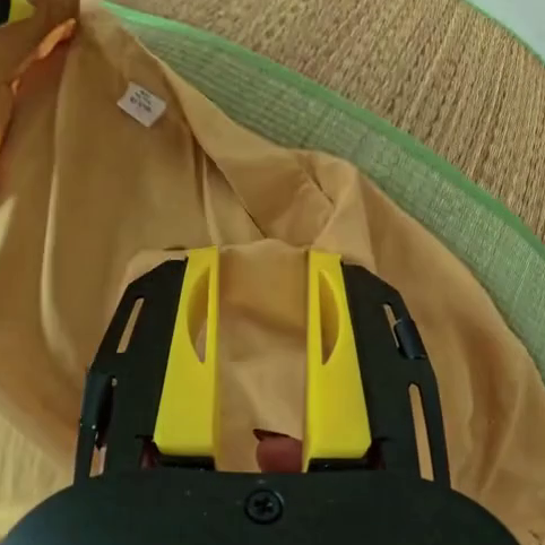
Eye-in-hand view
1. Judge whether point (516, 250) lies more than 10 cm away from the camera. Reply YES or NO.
YES
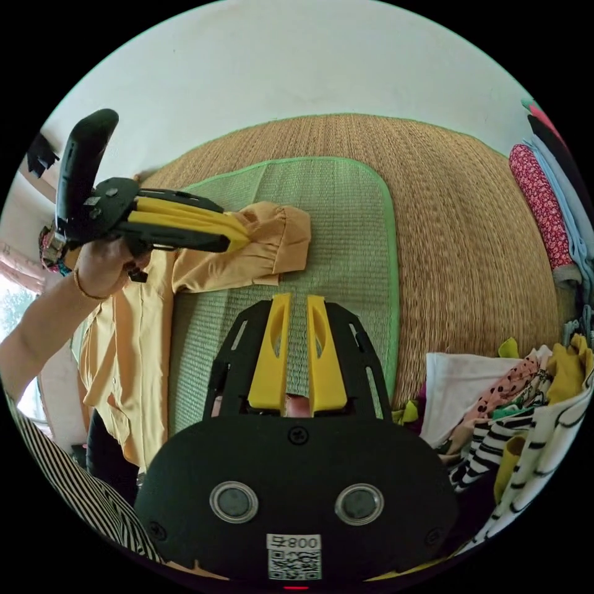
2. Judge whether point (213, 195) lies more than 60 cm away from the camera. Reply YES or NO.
NO
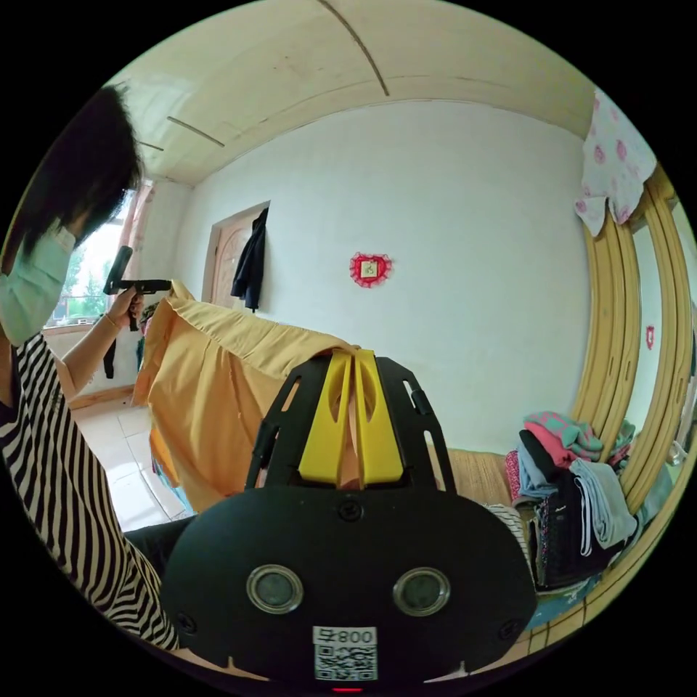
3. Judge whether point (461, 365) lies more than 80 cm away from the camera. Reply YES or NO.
YES
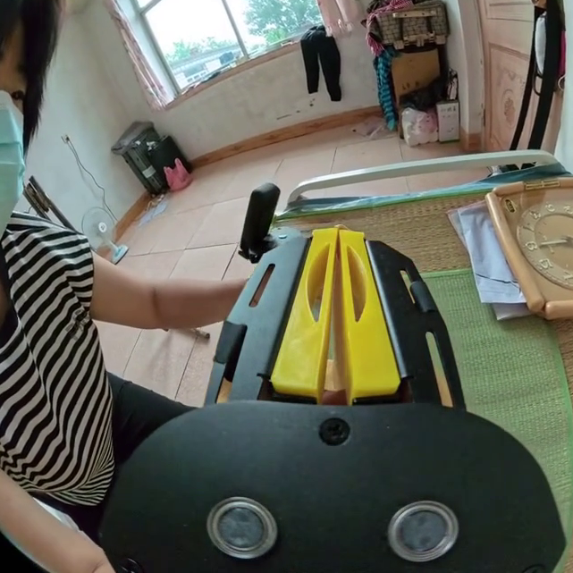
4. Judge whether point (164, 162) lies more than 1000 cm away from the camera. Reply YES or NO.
NO
